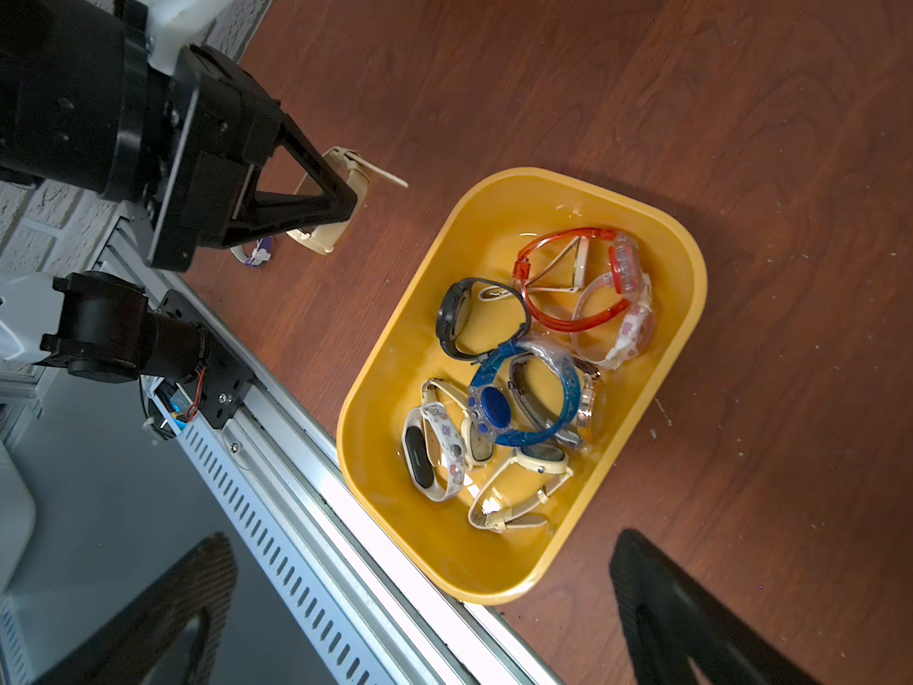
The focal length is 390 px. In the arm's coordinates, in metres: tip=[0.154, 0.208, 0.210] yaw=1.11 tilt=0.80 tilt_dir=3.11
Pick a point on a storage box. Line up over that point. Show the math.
Storage box: at (487, 567)
Where the gripper would land: (538, 481)
Error right in the image ≈ -0.030 m
Error up in the image ≈ -0.046 m
Image right, in the arm's axes = (cos(yaw), sin(yaw)) = (cos(1.11), sin(1.11)) = (0.445, 0.896)
Image up, in the arm's axes = (-sin(yaw), cos(yaw)) = (-0.896, 0.445)
Move = error right · image right + error up · image up = -0.030 · (0.445, 0.896) + (-0.046) · (-0.896, 0.445) = (0.028, -0.047) m
New position = tip + move = (0.154, 0.208) + (0.028, -0.047) = (0.182, 0.161) m
Length of the move = √(0.028² + (-0.047)²) = 0.055 m
Lined up before moving (within 0.02 m)? 0.055 ≥ 0.02, so no
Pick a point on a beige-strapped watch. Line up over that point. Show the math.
Beige-strapped watch: at (540, 458)
Where the gripper would land: (538, 481)
Error right in the image ≈ 0.006 m
Error up in the image ≈ 0.017 m
Image right, in the arm's axes = (cos(yaw), sin(yaw)) = (cos(1.11), sin(1.11)) = (0.445, 0.896)
Image up, in the arm's axes = (-sin(yaw), cos(yaw)) = (-0.896, 0.445)
Move = error right · image right + error up · image up = 0.006 · (0.445, 0.896) + 0.017 · (-0.896, 0.445) = (-0.013, 0.013) m
New position = tip + move = (0.154, 0.208) + (-0.013, 0.013) = (0.141, 0.221) m
Length of the move = √((-0.013)² + 0.013²) = 0.018 m
Lined up before moving (within 0.02 m)? 0.018 < 0.02, so yes
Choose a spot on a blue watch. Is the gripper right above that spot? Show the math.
Blue watch: at (491, 407)
Where the gripper would land: (538, 481)
Error right in the image ≈ -0.026 m
Error up in the image ≈ 0.047 m
Image right, in the arm's axes = (cos(yaw), sin(yaw)) = (cos(1.11), sin(1.11)) = (0.445, 0.896)
Image up, in the arm's axes = (-sin(yaw), cos(yaw)) = (-0.896, 0.445)
Move = error right · image right + error up · image up = -0.026 · (0.445, 0.896) + 0.047 · (-0.896, 0.445) = (-0.054, -0.002) m
New position = tip + move = (0.154, 0.208) + (-0.054, -0.002) = (0.100, 0.206) m
Length of the move = √((-0.054)² + (-0.002)²) = 0.054 m
Lined up (within 0.02 m)? 0.054 ≥ 0.02, so no
